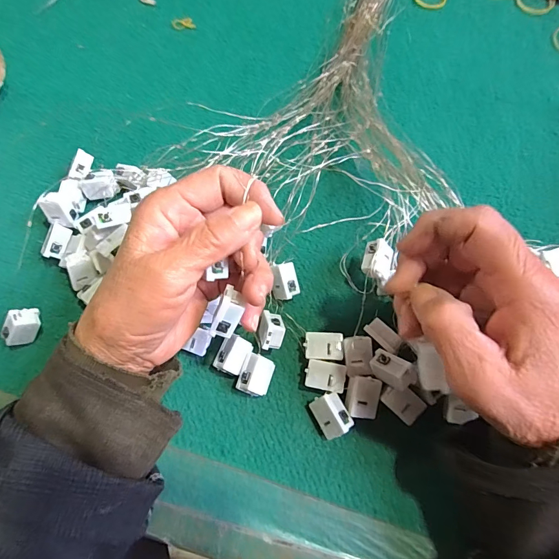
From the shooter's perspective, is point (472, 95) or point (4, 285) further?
point (472, 95)

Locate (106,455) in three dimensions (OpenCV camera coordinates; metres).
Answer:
(-0.092, 0.094, 0.192)

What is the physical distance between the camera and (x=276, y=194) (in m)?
0.28

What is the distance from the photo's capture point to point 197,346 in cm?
26.2

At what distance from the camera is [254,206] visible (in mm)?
196

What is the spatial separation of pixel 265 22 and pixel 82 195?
267mm

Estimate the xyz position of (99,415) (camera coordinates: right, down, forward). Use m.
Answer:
(-0.094, 0.071, 0.189)

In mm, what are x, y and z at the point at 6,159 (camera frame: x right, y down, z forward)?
(-245, -108, 326)

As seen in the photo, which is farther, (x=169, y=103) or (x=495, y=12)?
(x=495, y=12)

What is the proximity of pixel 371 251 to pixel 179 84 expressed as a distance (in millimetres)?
251

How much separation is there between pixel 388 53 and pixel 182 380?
363 mm

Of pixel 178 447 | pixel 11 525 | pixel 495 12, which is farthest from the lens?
pixel 495 12

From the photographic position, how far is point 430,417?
0.869 ft

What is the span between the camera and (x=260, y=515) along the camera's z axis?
0.24 m

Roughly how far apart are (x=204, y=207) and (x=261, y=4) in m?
0.33

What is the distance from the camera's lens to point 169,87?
358 mm

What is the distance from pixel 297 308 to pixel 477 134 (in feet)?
0.78

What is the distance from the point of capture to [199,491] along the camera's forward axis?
24.2cm

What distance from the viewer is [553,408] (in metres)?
0.17

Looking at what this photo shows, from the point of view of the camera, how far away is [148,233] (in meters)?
0.19

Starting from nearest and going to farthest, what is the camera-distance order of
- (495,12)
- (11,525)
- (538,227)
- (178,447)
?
(11,525) → (178,447) → (538,227) → (495,12)

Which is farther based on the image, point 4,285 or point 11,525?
point 4,285

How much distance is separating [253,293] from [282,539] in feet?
0.54
